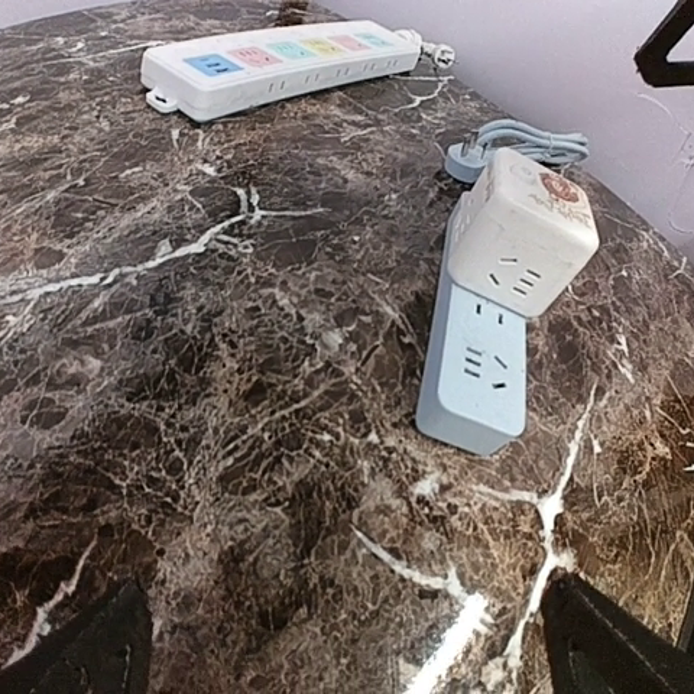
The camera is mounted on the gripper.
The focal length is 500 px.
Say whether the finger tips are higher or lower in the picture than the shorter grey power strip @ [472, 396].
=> The finger tips are lower in the picture.
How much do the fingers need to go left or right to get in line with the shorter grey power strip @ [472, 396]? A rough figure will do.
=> Best guess: 0.05 metres to the right.
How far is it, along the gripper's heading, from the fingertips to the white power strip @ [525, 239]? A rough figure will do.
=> About 0.15 metres along the axis.
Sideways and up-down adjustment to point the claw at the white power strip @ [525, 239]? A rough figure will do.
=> Needs 0.08 metres to the right and 0.05 metres up to point at the white power strip @ [525, 239].
